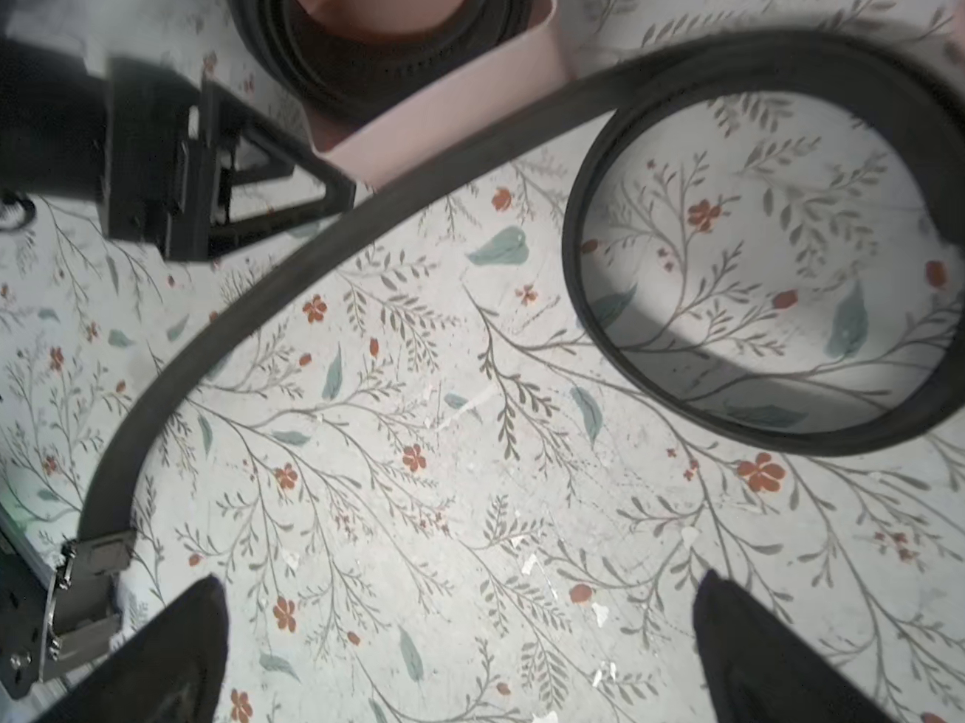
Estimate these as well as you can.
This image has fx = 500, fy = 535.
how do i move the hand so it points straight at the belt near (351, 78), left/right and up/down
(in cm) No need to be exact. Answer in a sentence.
The offset is 6 centimeters to the left and 8 centimeters up.
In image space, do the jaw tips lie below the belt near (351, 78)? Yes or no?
Yes.
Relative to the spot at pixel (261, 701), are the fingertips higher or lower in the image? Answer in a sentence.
In the image, the fingertips appear higher than the spot at pixel (261, 701).
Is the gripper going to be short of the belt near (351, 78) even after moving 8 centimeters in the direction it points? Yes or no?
yes
